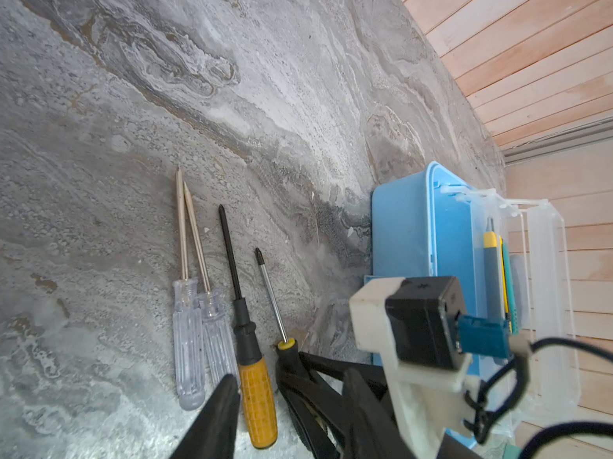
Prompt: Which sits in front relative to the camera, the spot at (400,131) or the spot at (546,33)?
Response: The spot at (400,131), it seems.

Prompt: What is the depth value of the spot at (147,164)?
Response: About 163mm from the camera.

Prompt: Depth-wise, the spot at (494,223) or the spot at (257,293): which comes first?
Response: The spot at (257,293), it seems.

